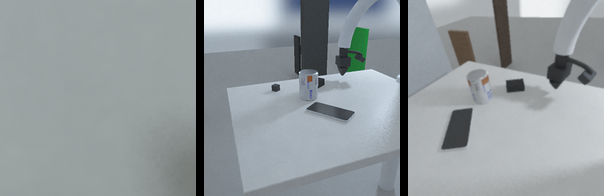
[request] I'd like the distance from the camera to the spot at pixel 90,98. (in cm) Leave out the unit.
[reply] 10.7
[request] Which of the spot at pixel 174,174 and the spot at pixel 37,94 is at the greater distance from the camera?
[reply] spot at pixel 174,174
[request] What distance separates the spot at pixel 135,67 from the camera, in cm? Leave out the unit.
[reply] 10.4
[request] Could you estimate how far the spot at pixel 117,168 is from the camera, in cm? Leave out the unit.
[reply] 12.0
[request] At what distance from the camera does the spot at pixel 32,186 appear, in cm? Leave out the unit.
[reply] 12.0
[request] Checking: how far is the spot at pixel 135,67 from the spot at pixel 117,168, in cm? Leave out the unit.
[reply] 3.3
